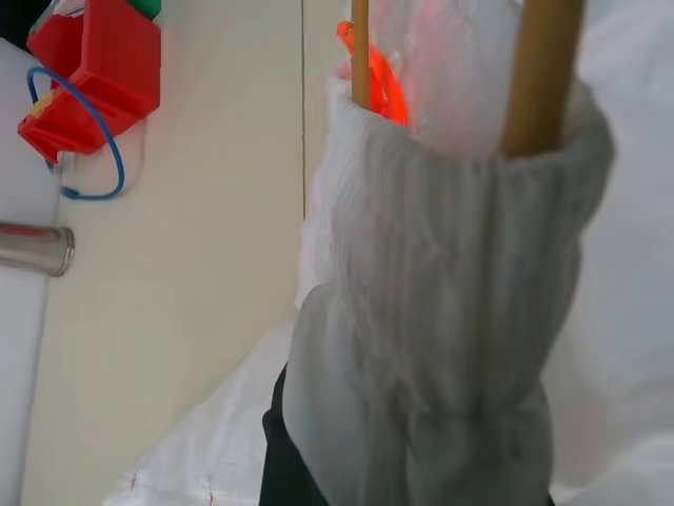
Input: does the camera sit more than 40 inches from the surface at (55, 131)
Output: nope
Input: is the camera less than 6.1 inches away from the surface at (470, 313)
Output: yep
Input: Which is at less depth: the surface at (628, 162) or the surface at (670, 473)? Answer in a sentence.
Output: Comparing the surface at (628, 162) with the surface at (670, 473), the nearer to the camera is the surface at (670, 473).
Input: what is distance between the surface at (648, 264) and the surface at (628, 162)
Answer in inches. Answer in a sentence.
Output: The Euclidean distance from the surface at (648, 264) to the surface at (628, 162) measures 1.7 inches.
